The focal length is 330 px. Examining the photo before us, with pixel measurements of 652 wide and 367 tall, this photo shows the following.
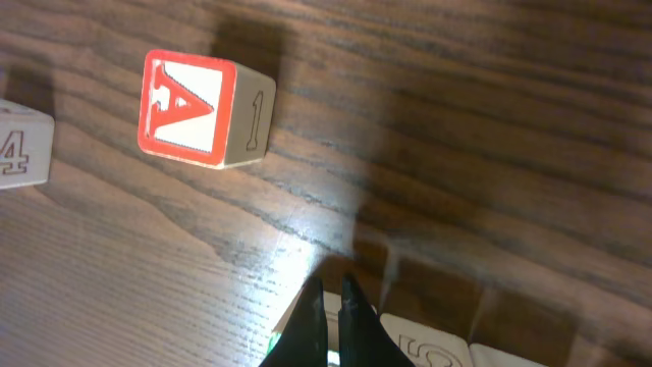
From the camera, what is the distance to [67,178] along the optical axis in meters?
0.145

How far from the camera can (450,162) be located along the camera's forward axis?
0.107 m

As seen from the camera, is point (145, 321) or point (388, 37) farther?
point (145, 321)

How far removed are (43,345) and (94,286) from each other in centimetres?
4.9

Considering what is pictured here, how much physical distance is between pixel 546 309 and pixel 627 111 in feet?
0.211

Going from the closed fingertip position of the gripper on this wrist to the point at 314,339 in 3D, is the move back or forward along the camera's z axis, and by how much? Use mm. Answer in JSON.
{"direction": "back", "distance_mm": 32}

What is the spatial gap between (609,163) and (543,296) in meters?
0.045

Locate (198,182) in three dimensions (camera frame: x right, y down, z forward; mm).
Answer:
(-49, 0, 130)

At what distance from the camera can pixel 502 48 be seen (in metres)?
0.099

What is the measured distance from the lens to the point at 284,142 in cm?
11.9

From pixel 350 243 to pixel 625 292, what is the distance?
8.5 centimetres

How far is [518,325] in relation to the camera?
10.9cm

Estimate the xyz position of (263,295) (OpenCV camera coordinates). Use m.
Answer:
(-0.023, 0.044, 0.130)

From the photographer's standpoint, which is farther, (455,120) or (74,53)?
(74,53)

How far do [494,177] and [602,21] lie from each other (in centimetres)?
5.2

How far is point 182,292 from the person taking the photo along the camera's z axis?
13.8 centimetres

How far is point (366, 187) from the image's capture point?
0.375 feet

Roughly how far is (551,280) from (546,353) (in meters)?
0.025

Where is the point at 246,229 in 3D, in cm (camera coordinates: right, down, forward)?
(-2.9, 1.9, 12.7)

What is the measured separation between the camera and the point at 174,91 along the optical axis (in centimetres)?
9.3

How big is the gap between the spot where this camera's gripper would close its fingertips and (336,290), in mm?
28

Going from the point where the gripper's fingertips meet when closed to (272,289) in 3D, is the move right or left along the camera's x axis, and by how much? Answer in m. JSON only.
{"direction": "left", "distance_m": 0.019}

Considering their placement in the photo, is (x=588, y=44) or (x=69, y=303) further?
(x=69, y=303)

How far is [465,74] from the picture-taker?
102 mm

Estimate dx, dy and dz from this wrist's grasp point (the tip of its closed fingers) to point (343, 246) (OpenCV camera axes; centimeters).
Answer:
(0.8, -1.2, 2.4)
